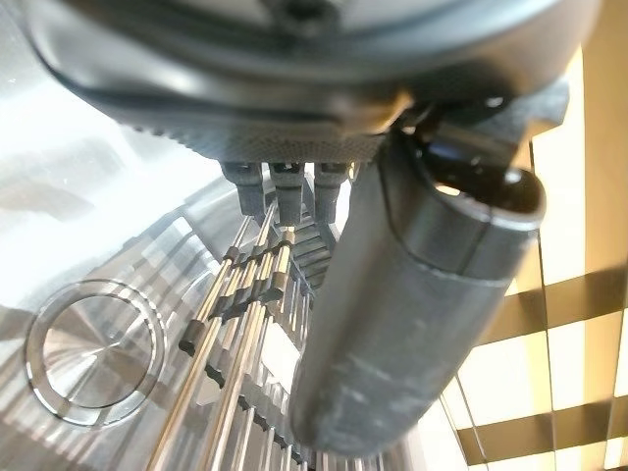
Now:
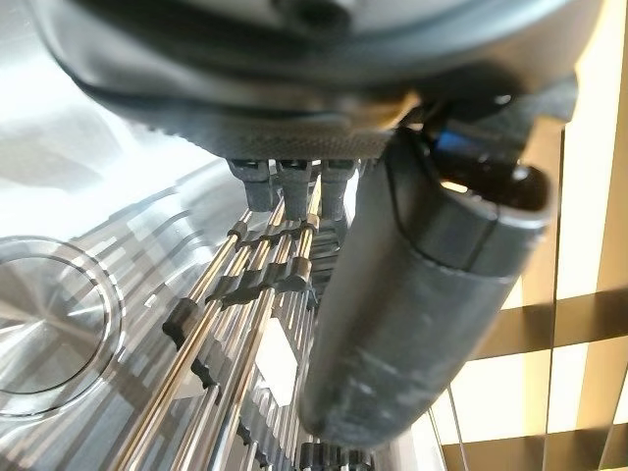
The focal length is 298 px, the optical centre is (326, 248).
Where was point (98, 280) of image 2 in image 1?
[141, 307]
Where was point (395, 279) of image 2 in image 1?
on the gripper
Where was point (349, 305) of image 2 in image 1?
on the gripper
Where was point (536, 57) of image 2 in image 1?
on the gripper
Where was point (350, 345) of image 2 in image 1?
on the gripper
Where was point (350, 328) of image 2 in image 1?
on the gripper
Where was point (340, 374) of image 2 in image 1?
on the gripper
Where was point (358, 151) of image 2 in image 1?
on the gripper
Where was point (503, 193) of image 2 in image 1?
on the gripper
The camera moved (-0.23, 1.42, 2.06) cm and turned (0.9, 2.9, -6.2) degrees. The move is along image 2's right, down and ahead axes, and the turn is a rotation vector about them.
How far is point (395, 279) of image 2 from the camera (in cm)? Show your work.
Same point in image 1: it moves with the camera, so can't triangulate
Depth by eye ≈ 5.1 cm
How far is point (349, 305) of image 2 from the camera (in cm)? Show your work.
Same point in image 1: it moves with the camera, so can't triangulate
Depth by eye ≈ 6.0 cm
